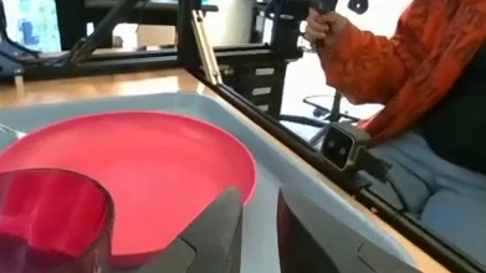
Is the gripper going to be short of the cup located at column 11, row 222 even after moving 2 inches in the direction it points? (Y/N)
Y

For a straight-on approach to the cup located at column 11, row 222, what lateral and vertical repositioning does the gripper need first? Round it.
left 5 inches and down 3 inches

